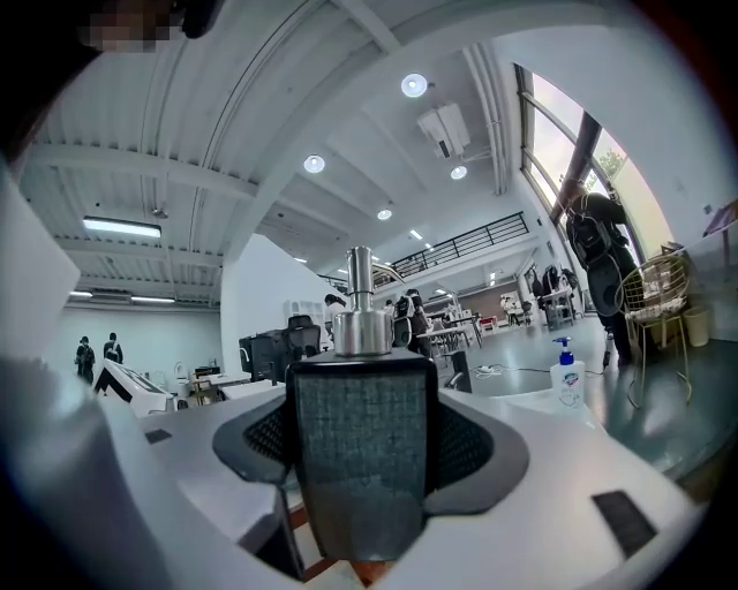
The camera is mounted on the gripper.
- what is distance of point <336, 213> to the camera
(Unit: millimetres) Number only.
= 6582
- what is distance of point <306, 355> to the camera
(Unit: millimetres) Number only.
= 2125
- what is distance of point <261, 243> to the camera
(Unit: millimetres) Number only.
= 3678
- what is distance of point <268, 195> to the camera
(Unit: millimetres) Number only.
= 1528
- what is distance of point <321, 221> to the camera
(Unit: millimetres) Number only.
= 6704
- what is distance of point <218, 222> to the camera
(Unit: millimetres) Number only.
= 1900
